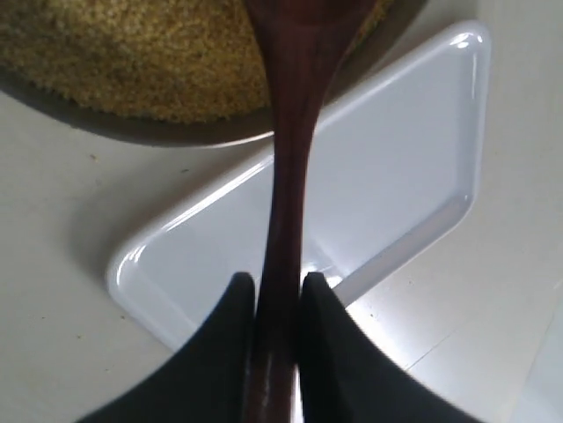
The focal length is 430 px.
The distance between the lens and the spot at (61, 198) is 19cm.
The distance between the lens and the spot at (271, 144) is 23cm.
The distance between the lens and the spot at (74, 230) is 20cm.
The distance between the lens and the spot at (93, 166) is 19cm.
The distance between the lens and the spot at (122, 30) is 11cm.
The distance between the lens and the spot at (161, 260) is 24cm.
